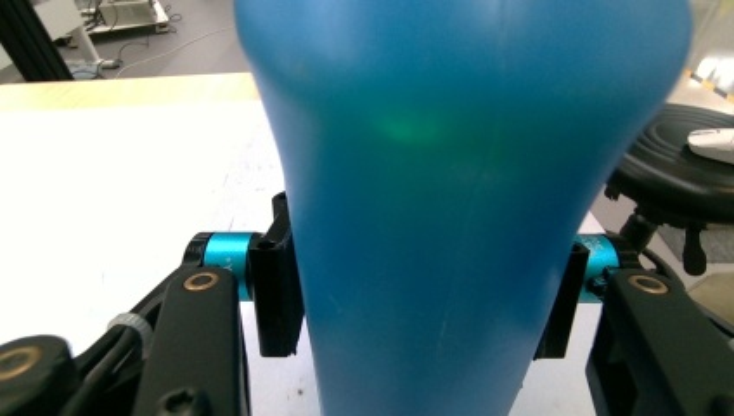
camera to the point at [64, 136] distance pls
The point at [64, 136] is at a depth of 33.1 centimetres.
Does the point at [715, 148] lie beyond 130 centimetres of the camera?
no
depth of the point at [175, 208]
Measured from the camera, the point at [175, 208] is 25.8 centimetres away.
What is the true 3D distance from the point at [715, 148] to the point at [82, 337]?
Measured point to point, the point at [715, 148] and the point at [82, 337] are 72.4 centimetres apart.
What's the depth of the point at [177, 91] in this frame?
Relative to the camera, the point at [177, 91] sits at a depth of 41.5 centimetres.
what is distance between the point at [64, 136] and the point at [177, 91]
The Euclidean distance from the point at [64, 136] to the point at [177, 91] measures 12.1 centimetres.
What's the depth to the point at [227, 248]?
In this image, the depth of the point at [227, 248] is roughly 8.8 centimetres.
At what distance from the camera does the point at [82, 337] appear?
The point at [82, 337] sits 18.6 centimetres from the camera.
